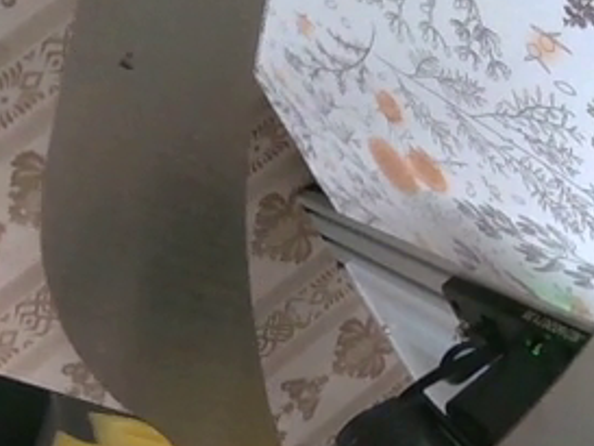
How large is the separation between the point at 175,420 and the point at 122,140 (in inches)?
1.35

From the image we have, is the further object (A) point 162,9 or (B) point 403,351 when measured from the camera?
(B) point 403,351

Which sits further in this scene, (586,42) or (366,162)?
(366,162)

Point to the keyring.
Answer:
(159, 244)

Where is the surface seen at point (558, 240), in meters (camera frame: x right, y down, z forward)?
(0.114, 0.008, 0.377)

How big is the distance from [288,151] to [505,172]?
1.106 feet

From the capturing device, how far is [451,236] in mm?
483

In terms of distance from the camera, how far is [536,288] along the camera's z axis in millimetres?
430

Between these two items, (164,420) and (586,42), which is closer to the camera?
(164,420)

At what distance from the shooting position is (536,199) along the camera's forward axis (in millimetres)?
372

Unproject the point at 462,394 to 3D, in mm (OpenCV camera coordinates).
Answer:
(84, 88, 428)

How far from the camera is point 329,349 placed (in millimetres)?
756

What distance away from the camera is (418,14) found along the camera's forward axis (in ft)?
1.170

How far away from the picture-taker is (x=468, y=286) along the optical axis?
502 mm

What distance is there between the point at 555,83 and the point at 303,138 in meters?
0.301

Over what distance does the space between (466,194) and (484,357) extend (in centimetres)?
9.2

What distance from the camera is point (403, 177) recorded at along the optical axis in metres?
0.482

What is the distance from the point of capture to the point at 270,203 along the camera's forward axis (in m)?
0.707
